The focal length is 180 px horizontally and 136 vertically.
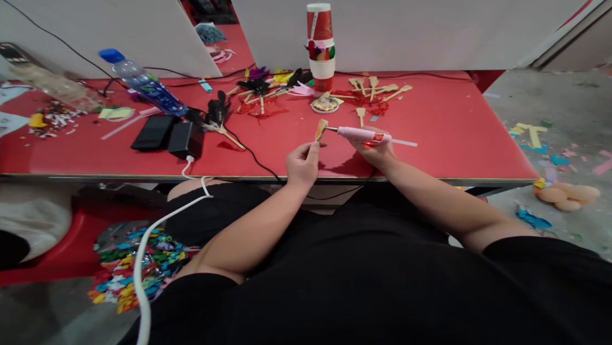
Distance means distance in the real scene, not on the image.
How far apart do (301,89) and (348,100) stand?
0.546ft

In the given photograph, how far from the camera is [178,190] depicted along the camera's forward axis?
0.41 m

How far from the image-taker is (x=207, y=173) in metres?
0.49

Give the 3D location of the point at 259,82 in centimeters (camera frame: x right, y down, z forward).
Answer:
(-16.0, -42.2, 68.3)

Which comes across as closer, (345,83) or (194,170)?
(194,170)

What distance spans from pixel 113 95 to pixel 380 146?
98.4cm

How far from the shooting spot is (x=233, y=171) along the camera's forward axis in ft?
1.58

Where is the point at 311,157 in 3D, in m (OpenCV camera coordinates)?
(0.013, -0.039, 0.365)

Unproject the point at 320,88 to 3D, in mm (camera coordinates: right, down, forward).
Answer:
(51, -362, 604)

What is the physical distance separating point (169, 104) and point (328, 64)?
494 millimetres

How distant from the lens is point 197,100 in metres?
0.68

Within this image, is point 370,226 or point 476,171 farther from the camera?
point 476,171

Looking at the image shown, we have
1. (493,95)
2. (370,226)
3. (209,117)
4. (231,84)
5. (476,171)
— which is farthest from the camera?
(493,95)

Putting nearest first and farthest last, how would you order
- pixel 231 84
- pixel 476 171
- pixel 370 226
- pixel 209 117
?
pixel 370 226
pixel 476 171
pixel 209 117
pixel 231 84

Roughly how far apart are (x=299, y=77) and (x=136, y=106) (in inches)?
23.14

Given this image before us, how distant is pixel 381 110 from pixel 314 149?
13.22 inches

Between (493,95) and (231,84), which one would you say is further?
(493,95)

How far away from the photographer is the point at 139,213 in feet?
3.67

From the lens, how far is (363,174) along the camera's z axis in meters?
0.42

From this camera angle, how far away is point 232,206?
399mm

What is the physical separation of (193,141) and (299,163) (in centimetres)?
32.7

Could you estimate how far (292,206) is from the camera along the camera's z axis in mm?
362

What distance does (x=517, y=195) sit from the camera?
1038 mm
